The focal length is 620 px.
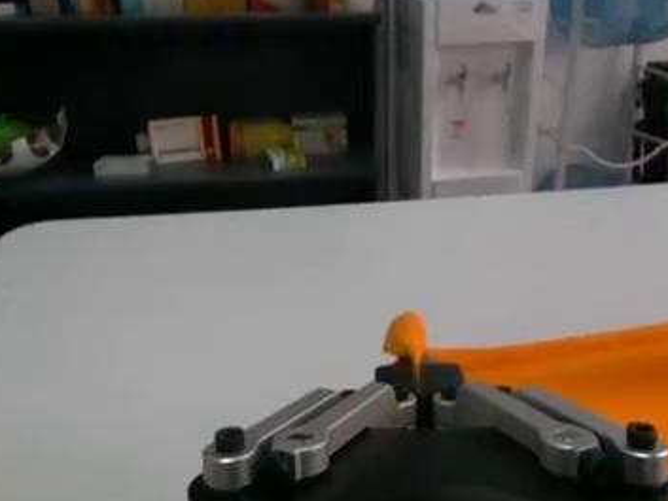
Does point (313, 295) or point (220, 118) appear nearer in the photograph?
point (313, 295)

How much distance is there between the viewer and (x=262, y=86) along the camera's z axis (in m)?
1.728

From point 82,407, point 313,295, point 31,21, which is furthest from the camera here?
point 31,21

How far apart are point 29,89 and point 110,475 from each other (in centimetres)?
166.4

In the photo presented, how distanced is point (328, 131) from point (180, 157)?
1.312ft

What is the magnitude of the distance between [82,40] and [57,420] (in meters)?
1.560

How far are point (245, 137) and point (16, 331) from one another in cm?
136.3

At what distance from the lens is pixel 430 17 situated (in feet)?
4.361

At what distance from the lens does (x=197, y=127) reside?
1677 millimetres

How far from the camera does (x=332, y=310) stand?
387 millimetres

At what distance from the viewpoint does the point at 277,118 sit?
1.767 m

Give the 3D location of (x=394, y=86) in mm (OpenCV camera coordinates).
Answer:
(162, -436, 1624)

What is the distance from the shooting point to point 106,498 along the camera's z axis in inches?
10.66

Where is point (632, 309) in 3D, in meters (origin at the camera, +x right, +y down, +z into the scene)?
(0.184, 0.036, 0.368)

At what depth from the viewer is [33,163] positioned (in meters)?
1.555

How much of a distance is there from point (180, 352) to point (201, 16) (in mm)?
1248

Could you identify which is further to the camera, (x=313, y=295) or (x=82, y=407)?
(x=313, y=295)

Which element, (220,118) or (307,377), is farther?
(220,118)

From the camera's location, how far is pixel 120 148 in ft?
5.796

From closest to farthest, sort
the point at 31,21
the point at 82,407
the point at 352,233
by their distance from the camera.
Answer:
the point at 82,407 → the point at 352,233 → the point at 31,21

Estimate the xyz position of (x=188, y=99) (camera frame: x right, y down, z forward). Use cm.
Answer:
(-39.8, -41.8, 173.0)

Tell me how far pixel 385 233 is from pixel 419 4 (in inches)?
40.63

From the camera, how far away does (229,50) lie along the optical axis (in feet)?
5.509
